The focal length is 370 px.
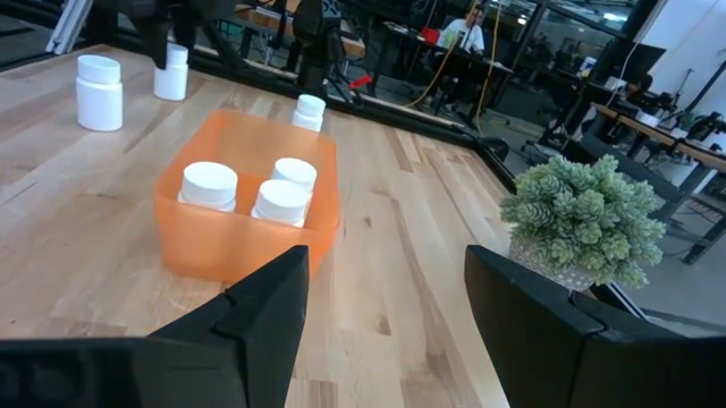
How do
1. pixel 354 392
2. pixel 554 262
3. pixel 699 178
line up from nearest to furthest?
pixel 354 392, pixel 554 262, pixel 699 178

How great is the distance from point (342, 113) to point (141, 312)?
550 millimetres

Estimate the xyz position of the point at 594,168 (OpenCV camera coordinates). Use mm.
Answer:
(233, -36, 362)

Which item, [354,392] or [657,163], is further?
[657,163]

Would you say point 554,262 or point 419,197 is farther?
point 419,197

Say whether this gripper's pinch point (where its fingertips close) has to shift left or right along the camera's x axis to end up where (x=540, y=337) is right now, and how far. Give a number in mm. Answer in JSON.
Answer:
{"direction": "right", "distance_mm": 23}

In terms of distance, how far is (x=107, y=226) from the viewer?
0.288 meters

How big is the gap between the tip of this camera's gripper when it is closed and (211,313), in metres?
0.057

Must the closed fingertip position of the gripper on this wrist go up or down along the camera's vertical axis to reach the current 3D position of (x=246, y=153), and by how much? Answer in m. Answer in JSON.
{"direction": "up", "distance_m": 0.075}

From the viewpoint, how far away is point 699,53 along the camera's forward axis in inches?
123.17

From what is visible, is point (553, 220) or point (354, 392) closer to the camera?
point (354, 392)

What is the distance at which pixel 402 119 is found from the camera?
751 millimetres

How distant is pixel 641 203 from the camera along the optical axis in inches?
13.34

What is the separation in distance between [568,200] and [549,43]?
3.950m

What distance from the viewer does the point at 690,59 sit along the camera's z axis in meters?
3.168

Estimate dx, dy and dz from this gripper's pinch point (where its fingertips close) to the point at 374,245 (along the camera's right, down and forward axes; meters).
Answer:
(0.004, 0.024, 0.273)

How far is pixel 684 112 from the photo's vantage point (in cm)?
286.9

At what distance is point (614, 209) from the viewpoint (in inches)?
13.27

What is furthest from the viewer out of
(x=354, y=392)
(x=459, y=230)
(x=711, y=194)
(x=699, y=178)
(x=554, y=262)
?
(x=711, y=194)

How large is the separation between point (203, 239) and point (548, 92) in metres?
4.111

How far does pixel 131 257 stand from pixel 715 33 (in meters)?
4.453

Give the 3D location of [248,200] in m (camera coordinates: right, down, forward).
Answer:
(-0.115, -0.004, 0.378)

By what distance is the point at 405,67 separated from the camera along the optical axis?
3.530 meters

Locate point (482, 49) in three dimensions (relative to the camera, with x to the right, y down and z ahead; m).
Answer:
(1.133, -1.445, 3.404)

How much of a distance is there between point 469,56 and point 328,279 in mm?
3543

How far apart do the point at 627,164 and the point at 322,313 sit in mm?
3205

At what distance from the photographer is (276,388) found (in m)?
0.078
